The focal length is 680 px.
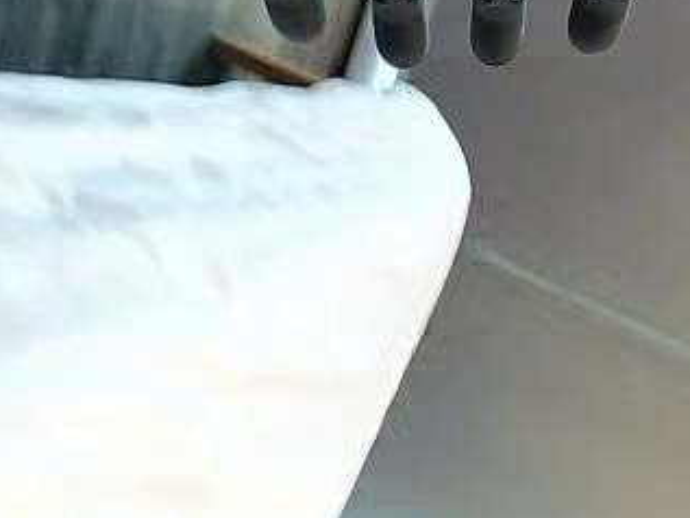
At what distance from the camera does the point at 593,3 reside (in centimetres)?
14.8

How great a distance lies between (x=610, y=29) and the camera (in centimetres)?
15.6

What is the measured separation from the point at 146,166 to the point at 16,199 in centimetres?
10.0

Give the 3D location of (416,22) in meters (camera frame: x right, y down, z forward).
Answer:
(0.018, -0.062, 0.175)

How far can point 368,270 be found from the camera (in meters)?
0.639

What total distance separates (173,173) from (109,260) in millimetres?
96

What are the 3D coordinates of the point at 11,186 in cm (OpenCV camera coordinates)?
(-16.6, -4.0, 39.6)

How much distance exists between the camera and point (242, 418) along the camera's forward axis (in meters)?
0.490

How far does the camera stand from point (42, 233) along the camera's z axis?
394mm

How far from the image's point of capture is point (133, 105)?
51.6cm

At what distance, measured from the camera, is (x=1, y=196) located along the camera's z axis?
1.274ft

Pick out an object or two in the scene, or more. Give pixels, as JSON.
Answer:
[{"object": "duvet", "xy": [70, 336]}]

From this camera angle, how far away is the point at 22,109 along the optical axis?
0.445 metres
